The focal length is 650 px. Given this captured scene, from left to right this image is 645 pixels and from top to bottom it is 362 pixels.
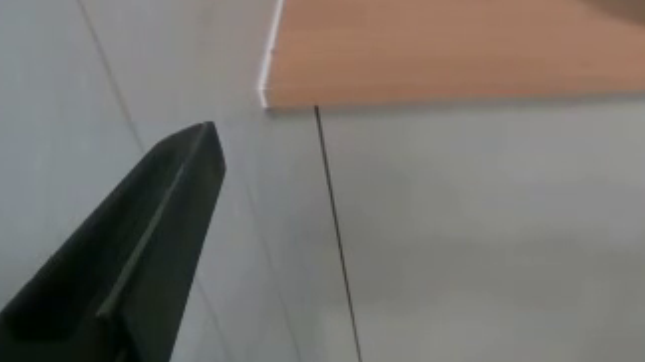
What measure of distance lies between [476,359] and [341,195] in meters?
0.256

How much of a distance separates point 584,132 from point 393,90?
0.136 m

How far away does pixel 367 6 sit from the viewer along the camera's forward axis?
17.96 inches

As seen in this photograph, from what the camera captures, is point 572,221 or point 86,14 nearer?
point 86,14

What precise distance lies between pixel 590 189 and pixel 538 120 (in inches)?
3.24

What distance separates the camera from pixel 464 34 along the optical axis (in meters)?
0.421

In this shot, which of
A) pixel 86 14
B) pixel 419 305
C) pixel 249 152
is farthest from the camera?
pixel 419 305

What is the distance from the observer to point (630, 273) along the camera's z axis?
1.698 feet

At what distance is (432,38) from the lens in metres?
0.422

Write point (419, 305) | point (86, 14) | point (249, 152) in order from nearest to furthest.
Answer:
point (86, 14), point (249, 152), point (419, 305)

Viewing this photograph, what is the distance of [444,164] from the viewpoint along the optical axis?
1.458 feet

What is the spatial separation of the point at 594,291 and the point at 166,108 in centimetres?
41.5

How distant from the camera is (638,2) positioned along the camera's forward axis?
42.6 cm

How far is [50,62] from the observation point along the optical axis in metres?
0.203

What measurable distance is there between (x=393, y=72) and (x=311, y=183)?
111mm

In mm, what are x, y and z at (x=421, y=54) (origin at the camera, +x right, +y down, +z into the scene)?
(65, -82, 414)

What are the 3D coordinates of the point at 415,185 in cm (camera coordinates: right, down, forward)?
(6.8, 0.3, 46.0)

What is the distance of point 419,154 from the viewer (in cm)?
43.9

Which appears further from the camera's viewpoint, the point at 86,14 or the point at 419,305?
the point at 419,305

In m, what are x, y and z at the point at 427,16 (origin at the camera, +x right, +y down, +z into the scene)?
(0.073, -0.114, 0.440)

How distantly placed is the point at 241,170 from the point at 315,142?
79mm

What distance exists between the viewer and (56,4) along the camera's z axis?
0.206 metres
